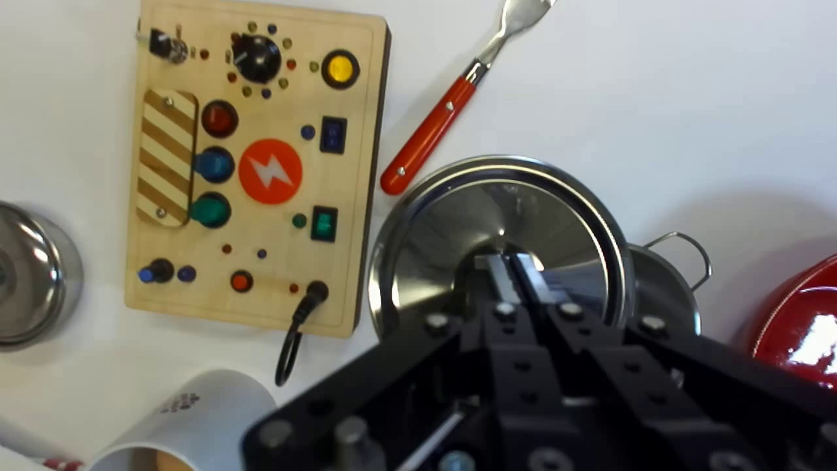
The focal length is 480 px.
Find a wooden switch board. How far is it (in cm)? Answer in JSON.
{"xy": [274, 223], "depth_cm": 30.6}
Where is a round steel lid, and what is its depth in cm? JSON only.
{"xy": [507, 209], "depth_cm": 19.2}
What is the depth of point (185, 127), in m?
0.30
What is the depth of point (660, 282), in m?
0.26
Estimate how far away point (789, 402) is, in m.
0.10
